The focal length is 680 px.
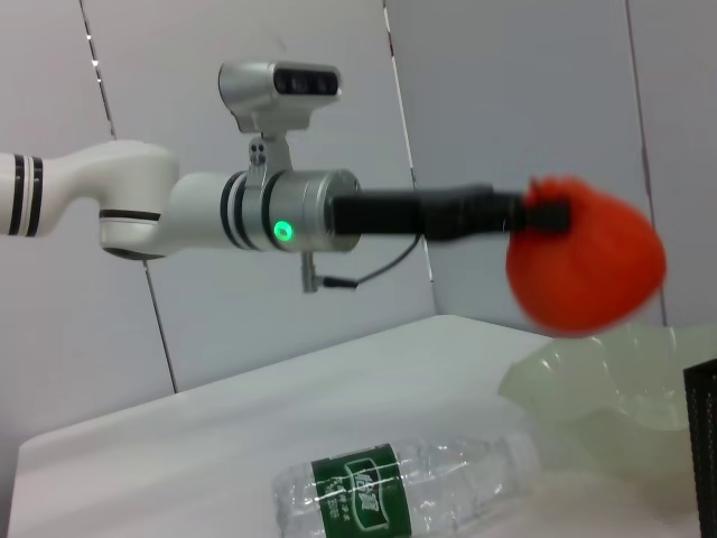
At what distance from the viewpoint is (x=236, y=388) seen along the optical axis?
33.89 inches

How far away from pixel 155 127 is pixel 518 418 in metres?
0.570

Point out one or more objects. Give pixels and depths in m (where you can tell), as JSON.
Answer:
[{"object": "bottle", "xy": [403, 488], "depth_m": 0.433}, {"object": "plate", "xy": [605, 382], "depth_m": 0.591}, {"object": "orange", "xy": [583, 270]}]

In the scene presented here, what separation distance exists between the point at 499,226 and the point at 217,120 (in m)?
0.569

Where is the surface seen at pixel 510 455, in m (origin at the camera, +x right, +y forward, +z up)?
(0.097, 0.458, -0.124)

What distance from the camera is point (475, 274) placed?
94.9 cm

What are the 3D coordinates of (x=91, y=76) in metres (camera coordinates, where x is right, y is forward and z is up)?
(-0.330, 0.823, 0.233)

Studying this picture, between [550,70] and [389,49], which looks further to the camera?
[389,49]

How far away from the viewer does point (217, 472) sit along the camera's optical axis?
2.021ft

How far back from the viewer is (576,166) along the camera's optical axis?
2.408 feet

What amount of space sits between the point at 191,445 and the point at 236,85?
1.311 ft

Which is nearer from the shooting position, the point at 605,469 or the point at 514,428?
the point at 605,469

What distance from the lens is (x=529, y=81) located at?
765 mm

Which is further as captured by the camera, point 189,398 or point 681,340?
point 189,398

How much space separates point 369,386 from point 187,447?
0.206 m

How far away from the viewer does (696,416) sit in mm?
352

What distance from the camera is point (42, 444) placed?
0.785m

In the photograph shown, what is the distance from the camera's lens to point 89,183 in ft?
1.634
